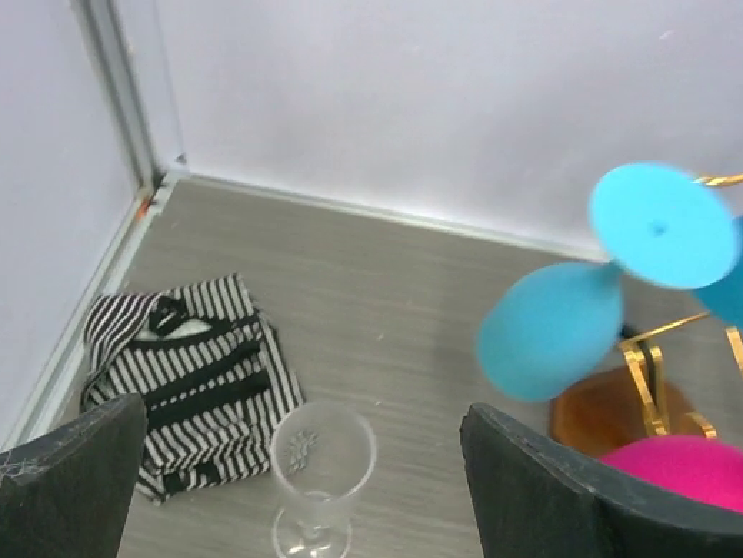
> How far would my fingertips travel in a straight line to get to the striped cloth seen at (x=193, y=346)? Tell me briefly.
Around 39.9 cm to the striped cloth.
